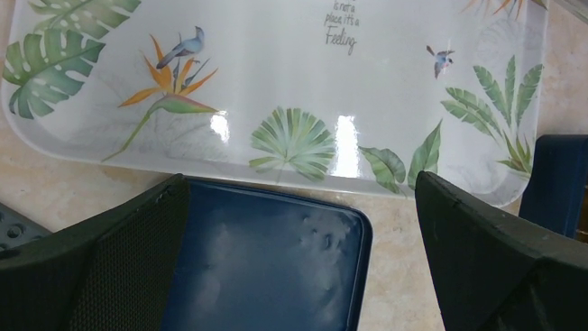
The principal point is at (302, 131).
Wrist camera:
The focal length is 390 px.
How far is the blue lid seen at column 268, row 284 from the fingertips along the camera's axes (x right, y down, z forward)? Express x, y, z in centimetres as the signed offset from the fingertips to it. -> -2.8, 10.6, 17.1
